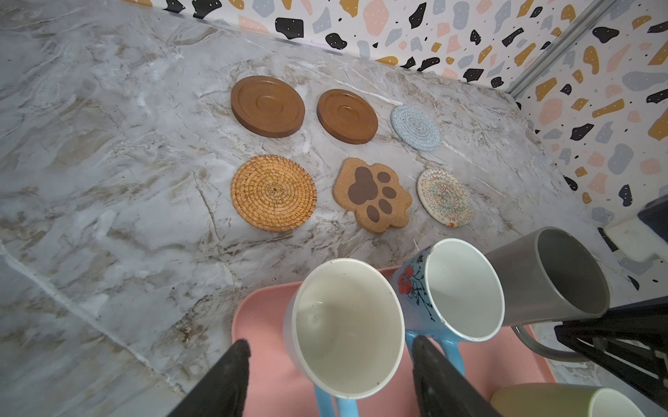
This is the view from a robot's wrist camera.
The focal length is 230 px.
how do i move the hand so it points straight at the grey-blue coiled woven round @ (415,127), left/right and up/down
Use cm. Round it. -> 16 cm right, 3 cm up
Does the golden rattan spiral round @ (273,193) lie left or right of the jaws? -> left
Distance, please: fingertips to the plain light blue mug. Use cm. Round it. -> 15 cm
What lateral correction lines the TCP up with the red flower (cm)? Round it. -> 7 cm right
What's the approach-axis offset to the grey-blue coiled woven round @ (415,127) from the fingertips (cm)? Round it. -> 41 cm
Does the TCP fall short of the red flower after 20 cm along its heading? -> no
